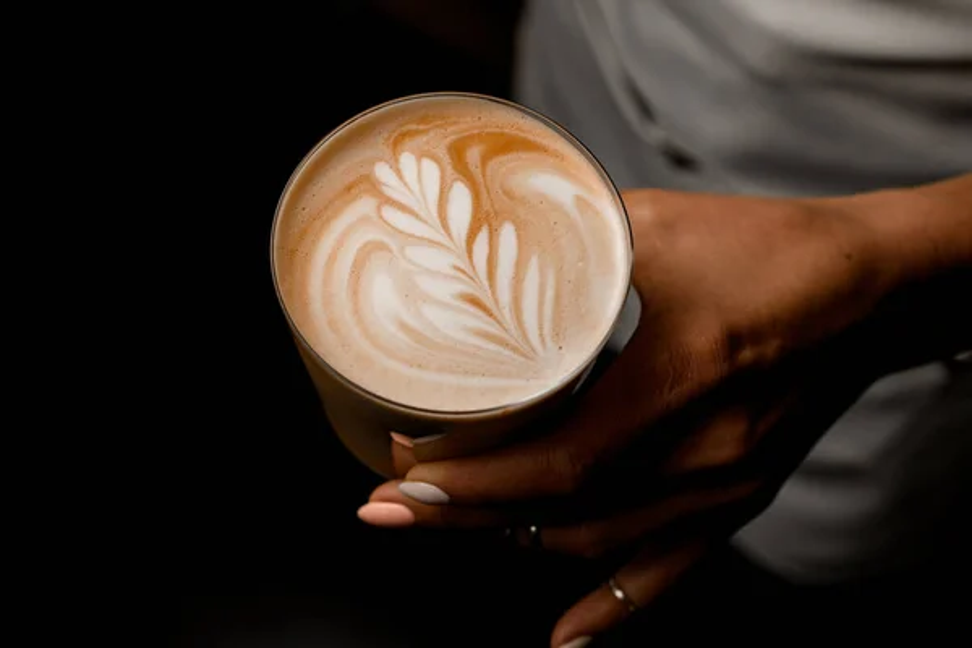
So how far away from us is the cup rim seen at (457, 412) in this picture, in centimetres?
Answer:
33.4 cm
Which is the more faraway one, the point at (933, 138) or the point at (595, 263)?
Answer:
the point at (933, 138)
is the glass cup seen at (446, 426) further away than 80 cm from cam
Answer:
nope
What's the camera depth reading for the point at (345, 200), in centimetres?
Answer:
37.2 cm
